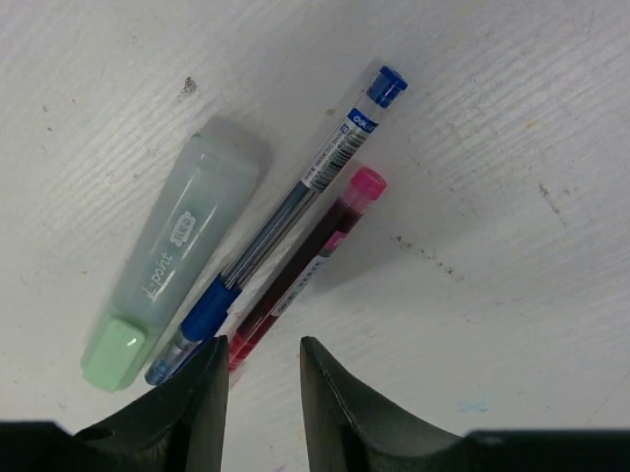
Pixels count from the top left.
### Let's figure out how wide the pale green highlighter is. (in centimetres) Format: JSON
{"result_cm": 2.3}

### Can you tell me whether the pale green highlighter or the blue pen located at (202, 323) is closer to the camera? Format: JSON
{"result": "pale green highlighter"}

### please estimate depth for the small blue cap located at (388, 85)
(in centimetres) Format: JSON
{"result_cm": 11.7}

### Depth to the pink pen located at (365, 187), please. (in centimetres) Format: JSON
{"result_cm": 13.5}

